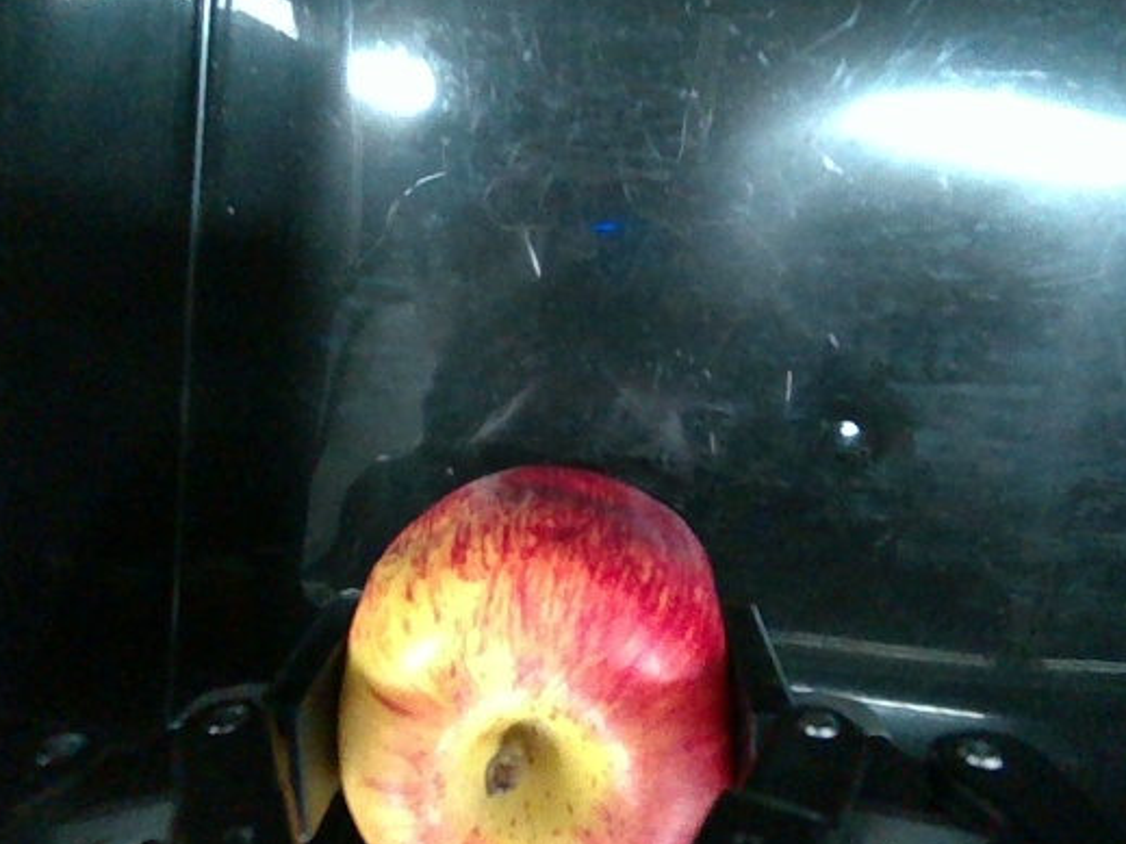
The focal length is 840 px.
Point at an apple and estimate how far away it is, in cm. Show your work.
Location: (539, 682)
Edges: (346, 670), (725, 670)
Size in the image = 725 - 346 = 379 px
Physical size ≈ 6.0 cm
Depth = focal length × physical size / size in the image = 840 × 6.0 / 379 = 13.3 cm
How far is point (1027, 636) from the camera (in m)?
0.187
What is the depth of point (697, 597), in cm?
14.0
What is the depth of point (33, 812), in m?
0.096
